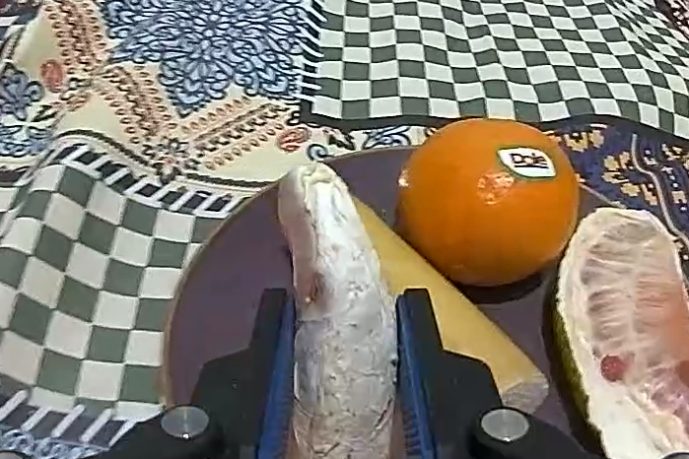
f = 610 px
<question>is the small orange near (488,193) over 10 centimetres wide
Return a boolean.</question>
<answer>false</answer>
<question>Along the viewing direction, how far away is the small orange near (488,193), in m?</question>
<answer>0.196 metres</answer>
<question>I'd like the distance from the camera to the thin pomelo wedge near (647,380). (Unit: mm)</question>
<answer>165 millimetres</answer>
